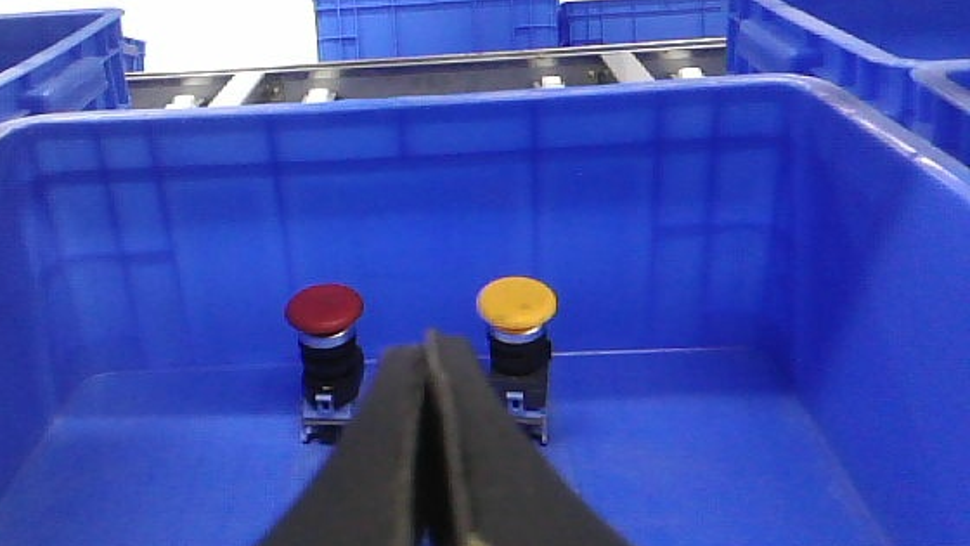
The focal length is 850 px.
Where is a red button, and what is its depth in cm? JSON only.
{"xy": [324, 316], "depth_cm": 42.1}
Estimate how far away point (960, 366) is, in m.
0.31
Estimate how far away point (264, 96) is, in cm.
112.9
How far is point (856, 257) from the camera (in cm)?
37.9
